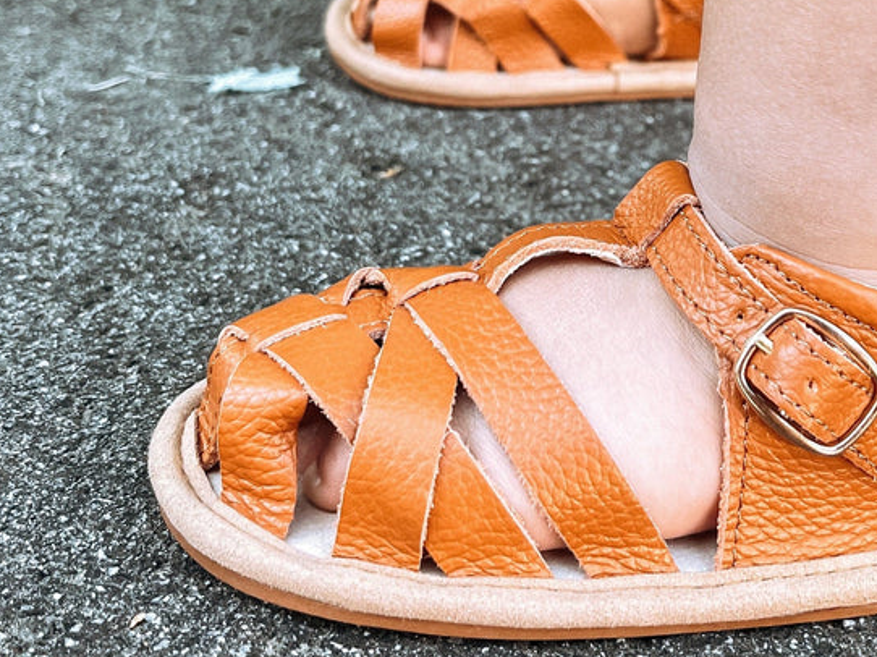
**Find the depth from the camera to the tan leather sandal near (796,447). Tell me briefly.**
About 325 mm.

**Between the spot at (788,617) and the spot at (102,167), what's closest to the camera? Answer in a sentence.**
That would be the spot at (788,617).

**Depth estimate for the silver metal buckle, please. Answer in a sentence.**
The camera is 320 mm from the silver metal buckle.

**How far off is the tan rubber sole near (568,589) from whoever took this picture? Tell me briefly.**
Estimated at 322 mm.

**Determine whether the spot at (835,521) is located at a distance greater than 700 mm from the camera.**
no

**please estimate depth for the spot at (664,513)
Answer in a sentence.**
The spot at (664,513) sits about 329 mm away.

